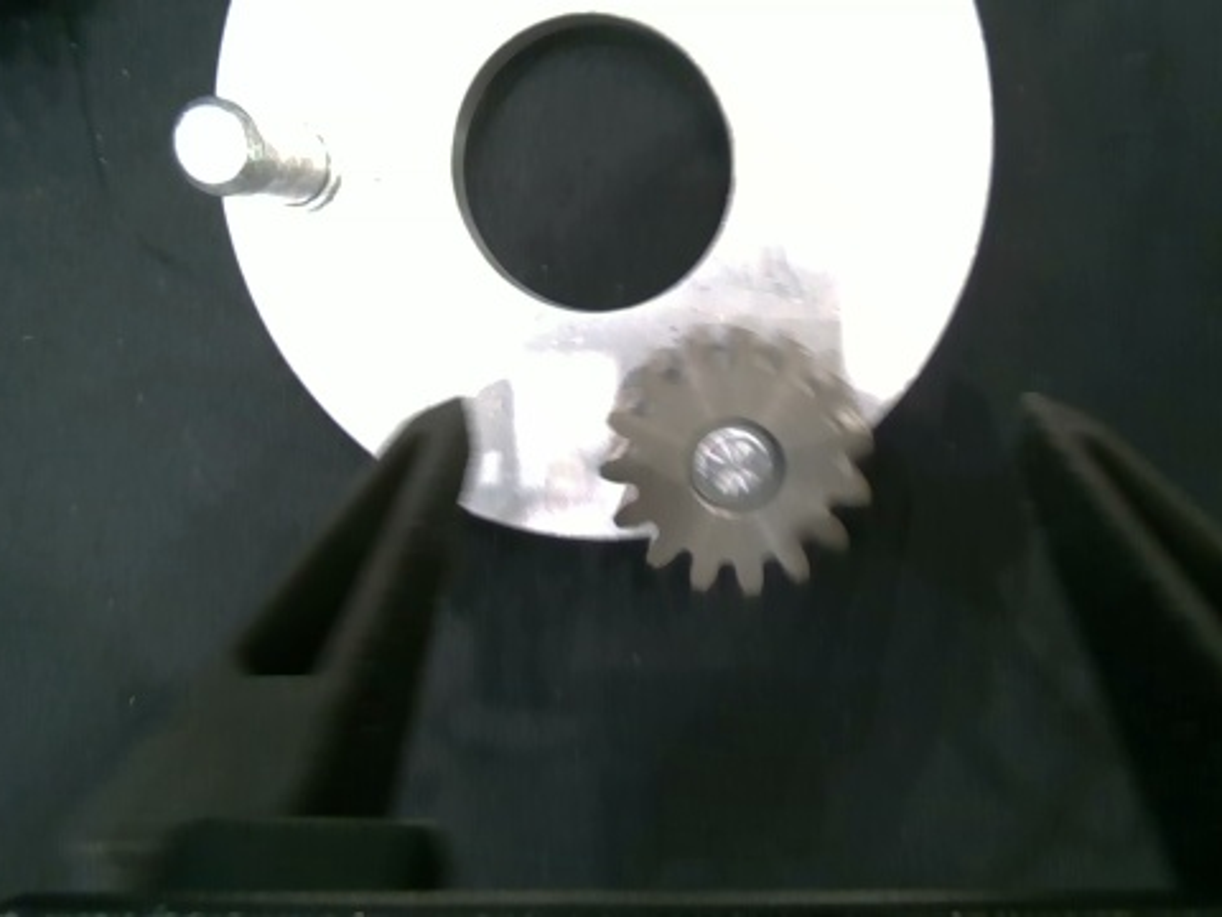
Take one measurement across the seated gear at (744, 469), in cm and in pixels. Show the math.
True size ~ 3.5 cm
Edge pixels: (655, 357), (803, 542)
Size in the image = sqrt((803 - 655)**2 + (542 - 357)**2) = 237 px
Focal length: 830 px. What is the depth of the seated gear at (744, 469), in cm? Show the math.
Depth = focal length * true size / size in the image = 830 * 3.5 / 237 = 12.3 cm
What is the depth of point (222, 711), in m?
0.073
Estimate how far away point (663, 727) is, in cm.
18.0
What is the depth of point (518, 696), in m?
0.181
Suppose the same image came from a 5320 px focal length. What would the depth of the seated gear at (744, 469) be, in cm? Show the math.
Depth = focal length * true size / size in the image = 5320 * 3.5 / 237 = 78.6 cm
